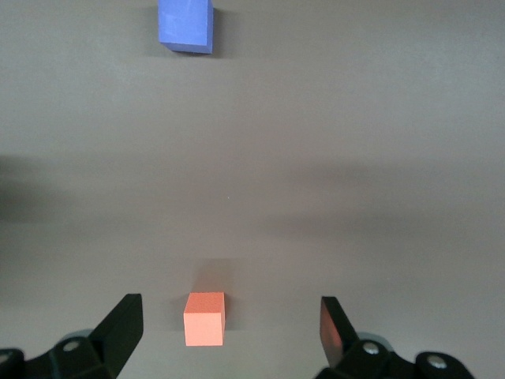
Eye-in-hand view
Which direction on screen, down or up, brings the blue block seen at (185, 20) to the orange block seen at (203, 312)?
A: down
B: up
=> A
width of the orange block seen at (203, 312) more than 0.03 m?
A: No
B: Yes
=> B
